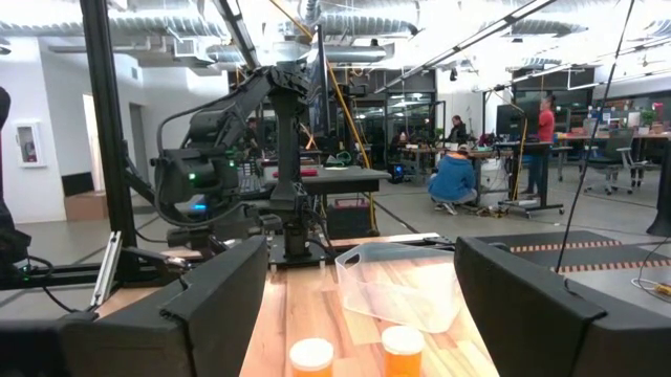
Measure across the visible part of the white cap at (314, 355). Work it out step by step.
Physical span ≈ 4.5 cm
Opposite edges: (289, 355), (332, 355)
Span in pixels = 332 - 289 = 43 px
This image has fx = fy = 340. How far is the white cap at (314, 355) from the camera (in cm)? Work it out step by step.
Depth = focal length · physical span / span in pixels = 340 · 4.5 / 43 = 35.6 cm
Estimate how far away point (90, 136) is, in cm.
487.8
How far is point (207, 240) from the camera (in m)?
0.53
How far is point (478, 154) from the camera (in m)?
4.25
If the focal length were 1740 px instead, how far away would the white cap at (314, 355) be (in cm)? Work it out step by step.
Depth = focal length · physical span / span in pixels = 1740 · 4.5 / 43 = 182.1 cm
